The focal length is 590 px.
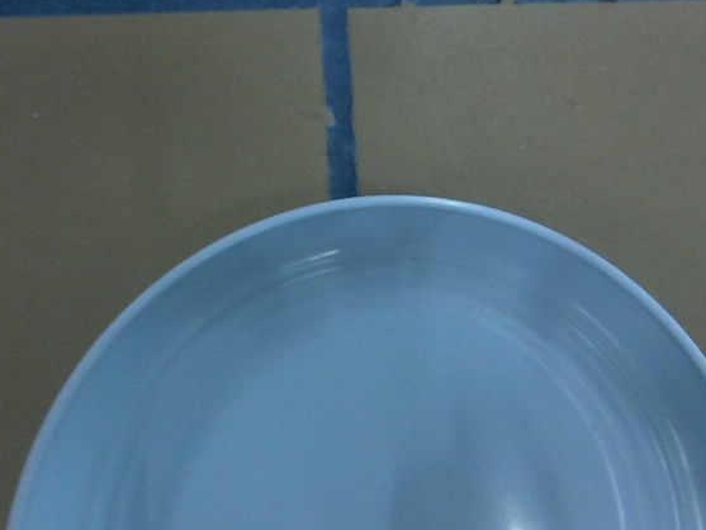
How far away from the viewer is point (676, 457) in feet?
0.564

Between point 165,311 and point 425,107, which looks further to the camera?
point 425,107

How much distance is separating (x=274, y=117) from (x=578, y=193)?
104mm

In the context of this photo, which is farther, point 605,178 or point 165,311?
point 605,178

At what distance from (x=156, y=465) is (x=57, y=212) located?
0.084 m

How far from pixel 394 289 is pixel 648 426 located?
8.6 centimetres

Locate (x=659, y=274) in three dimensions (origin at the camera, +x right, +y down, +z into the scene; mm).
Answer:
(100, 3, 191)

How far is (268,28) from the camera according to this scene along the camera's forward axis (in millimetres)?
196

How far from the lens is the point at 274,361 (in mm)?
177

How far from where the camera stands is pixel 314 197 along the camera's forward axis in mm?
189

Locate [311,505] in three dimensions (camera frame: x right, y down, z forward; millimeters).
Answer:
(-12, 71, 174)

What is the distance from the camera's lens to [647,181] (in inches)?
7.68

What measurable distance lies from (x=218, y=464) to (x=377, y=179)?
10.0 cm

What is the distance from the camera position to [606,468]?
0.179 meters

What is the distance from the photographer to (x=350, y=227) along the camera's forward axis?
0.166 meters

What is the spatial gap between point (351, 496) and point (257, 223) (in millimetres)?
85

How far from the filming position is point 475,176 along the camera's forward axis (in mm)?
193

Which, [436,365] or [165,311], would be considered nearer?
[165,311]

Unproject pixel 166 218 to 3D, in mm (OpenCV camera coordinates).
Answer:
(-59, -15, 186)

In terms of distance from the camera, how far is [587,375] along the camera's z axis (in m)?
0.181

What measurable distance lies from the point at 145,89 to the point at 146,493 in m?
0.125
